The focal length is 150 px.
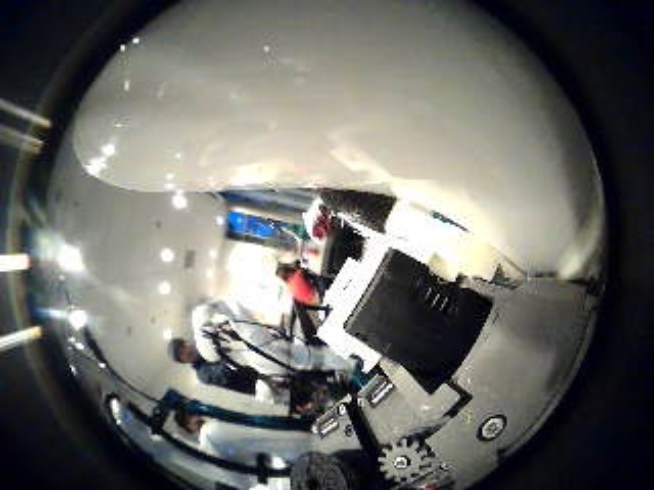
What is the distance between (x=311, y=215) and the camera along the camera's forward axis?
1934 millimetres

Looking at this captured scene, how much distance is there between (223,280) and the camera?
16.677 ft

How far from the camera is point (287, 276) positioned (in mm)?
2420

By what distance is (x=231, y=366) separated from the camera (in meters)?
0.341

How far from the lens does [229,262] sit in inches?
210.20

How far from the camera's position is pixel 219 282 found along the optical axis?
5015mm

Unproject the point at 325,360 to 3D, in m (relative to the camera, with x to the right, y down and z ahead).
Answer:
(-0.001, 0.458, 0.504)

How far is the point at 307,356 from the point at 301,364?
0.128 ft

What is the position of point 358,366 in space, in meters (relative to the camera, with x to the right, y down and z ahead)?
(0.126, 0.484, 0.489)

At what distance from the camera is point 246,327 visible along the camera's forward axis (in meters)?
0.395

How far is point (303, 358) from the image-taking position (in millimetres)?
480

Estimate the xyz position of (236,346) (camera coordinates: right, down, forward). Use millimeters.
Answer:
(-224, 260, 303)

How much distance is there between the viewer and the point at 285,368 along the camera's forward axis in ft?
1.237
